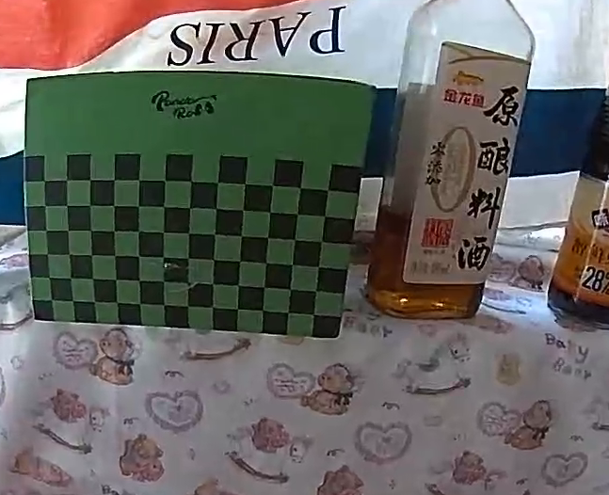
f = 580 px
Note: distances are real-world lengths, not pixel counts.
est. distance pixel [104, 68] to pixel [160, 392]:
0.216 meters
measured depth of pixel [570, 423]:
0.339 meters
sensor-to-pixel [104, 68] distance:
0.361 meters
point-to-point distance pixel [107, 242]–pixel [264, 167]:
0.089 meters
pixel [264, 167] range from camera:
0.277 meters
